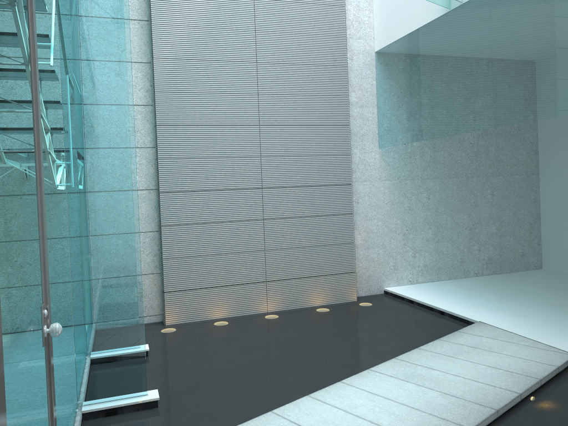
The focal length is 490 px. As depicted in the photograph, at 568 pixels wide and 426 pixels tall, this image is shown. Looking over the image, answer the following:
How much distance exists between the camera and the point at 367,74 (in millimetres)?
5462

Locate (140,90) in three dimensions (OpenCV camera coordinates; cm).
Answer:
(-137, -100, 467)

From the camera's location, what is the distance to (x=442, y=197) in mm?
5787

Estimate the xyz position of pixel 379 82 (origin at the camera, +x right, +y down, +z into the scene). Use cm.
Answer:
(105, -125, 544)

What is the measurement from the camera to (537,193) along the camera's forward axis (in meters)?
6.24

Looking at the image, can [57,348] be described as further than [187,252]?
No

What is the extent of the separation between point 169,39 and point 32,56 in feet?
9.83

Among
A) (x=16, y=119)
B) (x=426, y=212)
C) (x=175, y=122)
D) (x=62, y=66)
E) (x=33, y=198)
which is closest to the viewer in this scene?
(x=16, y=119)

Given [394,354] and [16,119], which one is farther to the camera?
[394,354]

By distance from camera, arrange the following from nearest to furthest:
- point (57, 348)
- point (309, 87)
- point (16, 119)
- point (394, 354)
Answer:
1. point (16, 119)
2. point (57, 348)
3. point (394, 354)
4. point (309, 87)

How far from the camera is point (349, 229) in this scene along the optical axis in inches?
204

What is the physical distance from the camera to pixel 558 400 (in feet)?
8.92

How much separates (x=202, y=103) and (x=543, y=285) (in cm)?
410

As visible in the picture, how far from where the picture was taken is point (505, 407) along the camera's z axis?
2.56 metres

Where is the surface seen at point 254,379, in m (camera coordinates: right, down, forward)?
(-0.19, 1.19, 3.19)

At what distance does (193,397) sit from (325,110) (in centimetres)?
315

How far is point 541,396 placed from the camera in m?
2.78

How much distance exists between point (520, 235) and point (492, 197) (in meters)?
0.65

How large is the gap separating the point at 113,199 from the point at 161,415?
1236 millimetres

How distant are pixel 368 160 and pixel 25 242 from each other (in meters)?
4.37

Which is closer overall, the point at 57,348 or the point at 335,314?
the point at 57,348

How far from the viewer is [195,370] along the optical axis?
3.40 metres

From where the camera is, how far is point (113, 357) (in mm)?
2811
